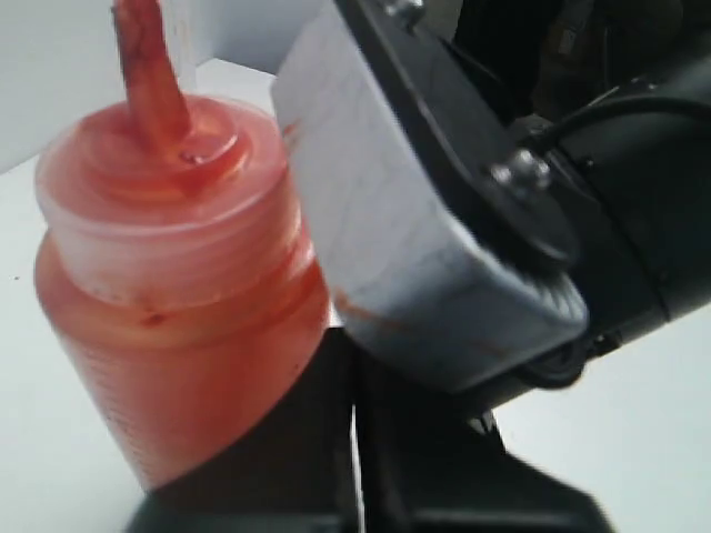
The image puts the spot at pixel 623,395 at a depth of 0.292 metres.
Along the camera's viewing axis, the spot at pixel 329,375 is 0.100 metres out.
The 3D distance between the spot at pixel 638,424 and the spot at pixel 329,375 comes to 0.243 metres.
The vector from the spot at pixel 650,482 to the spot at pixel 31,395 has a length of 0.289 metres.
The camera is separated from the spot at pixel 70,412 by 0.251 metres.
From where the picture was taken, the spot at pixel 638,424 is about 0.280 metres away.
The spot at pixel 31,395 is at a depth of 0.255 metres.
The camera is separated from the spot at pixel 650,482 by 0.256 metres.
